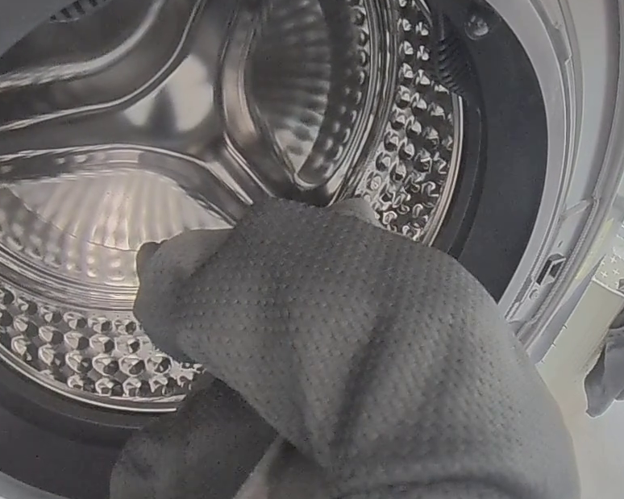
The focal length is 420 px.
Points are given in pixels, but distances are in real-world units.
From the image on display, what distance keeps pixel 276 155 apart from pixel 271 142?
18mm

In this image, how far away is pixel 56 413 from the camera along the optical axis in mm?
216

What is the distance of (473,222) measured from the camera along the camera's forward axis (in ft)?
0.890

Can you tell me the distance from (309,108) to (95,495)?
15.96 inches

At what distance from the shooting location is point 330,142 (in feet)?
1.650

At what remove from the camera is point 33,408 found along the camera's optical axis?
0.202 metres

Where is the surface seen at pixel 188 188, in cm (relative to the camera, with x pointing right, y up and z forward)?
(-13.3, 6.3, 44.0)

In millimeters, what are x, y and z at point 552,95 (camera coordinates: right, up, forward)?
(108, 66, 161)

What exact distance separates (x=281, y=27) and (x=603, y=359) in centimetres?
63.2

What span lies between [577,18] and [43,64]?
389mm

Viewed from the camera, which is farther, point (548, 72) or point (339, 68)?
point (339, 68)

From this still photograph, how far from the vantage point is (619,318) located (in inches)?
20.69

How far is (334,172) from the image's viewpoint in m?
0.526

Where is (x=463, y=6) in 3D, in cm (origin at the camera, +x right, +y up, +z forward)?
(5.8, 9.2, 13.7)

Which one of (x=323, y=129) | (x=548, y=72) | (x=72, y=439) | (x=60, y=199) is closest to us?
(x=548, y=72)

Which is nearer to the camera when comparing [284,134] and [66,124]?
[66,124]

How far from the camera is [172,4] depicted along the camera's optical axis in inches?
12.29

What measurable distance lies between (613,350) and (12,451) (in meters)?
0.679

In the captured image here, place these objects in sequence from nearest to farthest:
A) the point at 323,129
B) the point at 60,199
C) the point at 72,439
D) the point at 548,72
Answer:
1. the point at 548,72
2. the point at 72,439
3. the point at 60,199
4. the point at 323,129

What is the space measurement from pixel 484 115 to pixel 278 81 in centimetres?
26.0

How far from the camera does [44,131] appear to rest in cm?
33.8

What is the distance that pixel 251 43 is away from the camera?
366 mm

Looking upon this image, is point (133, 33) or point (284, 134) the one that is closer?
point (133, 33)
